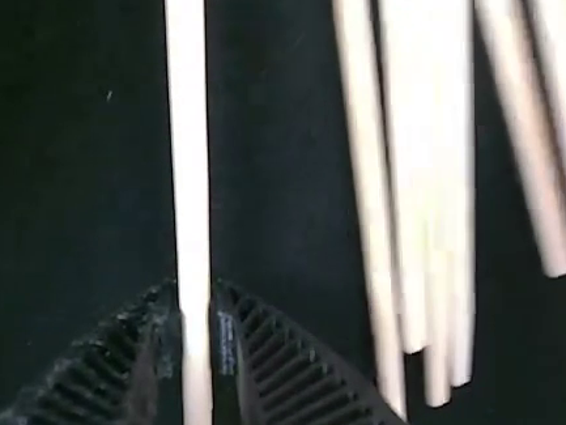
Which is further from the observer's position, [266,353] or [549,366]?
[549,366]

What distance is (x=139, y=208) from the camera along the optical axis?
0.137 meters

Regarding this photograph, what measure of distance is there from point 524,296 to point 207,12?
0.106 metres

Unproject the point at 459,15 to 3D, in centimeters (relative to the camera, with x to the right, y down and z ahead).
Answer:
(3.9, -4.3, 13.5)

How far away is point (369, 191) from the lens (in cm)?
14.4

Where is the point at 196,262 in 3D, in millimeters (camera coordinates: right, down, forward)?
(-18, 11, 125)

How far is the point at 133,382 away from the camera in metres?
0.099

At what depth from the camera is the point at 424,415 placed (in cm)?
16.4

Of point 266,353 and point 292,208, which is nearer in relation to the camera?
point 266,353

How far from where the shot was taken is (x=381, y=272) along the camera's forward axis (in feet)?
0.491

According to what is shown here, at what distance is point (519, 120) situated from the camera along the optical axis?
0.473 feet

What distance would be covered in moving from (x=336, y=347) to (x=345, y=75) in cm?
6.9

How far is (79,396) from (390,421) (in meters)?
0.049

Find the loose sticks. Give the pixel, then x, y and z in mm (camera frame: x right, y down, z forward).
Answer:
[441,178], at (38, -8, 145)

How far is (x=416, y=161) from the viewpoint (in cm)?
14.3

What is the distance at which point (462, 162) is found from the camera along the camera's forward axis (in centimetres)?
14.5

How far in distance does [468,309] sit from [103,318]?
93mm
